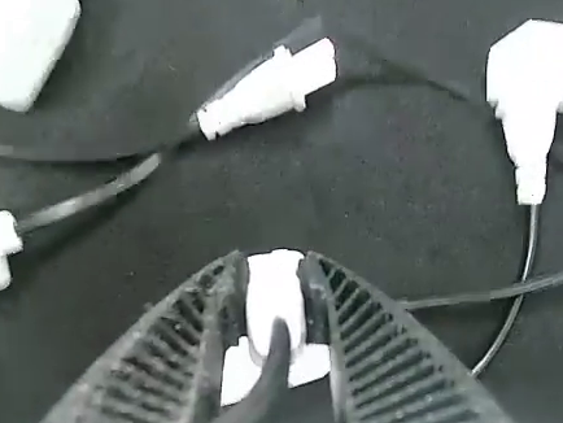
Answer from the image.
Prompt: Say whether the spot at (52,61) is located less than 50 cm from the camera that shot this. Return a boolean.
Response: True

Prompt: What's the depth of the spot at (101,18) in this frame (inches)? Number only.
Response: 8.8

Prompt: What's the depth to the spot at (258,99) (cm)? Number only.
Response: 20.6

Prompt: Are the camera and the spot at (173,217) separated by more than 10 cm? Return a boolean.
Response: True

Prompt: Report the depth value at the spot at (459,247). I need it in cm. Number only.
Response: 20.9

